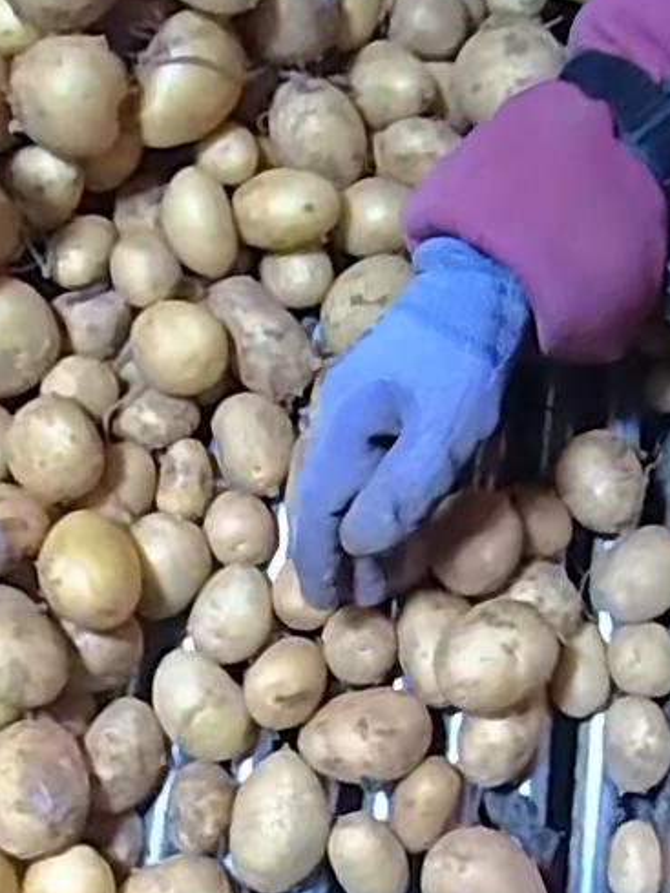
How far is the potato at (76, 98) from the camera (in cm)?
41.6
